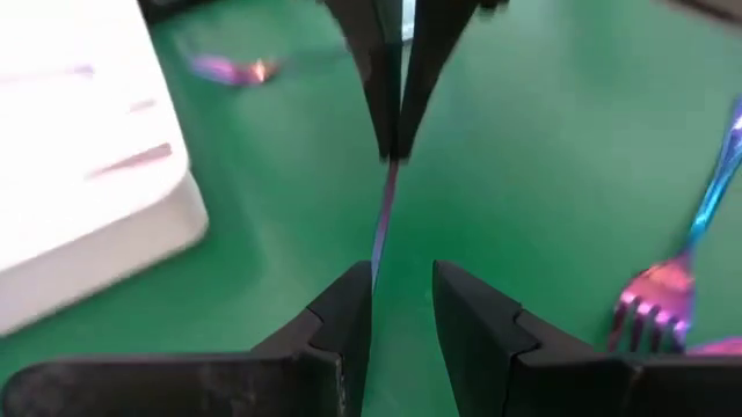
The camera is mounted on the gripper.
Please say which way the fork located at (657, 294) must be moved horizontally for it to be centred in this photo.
Left

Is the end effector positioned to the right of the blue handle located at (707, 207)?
No

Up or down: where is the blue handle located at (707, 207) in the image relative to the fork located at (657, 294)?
Up

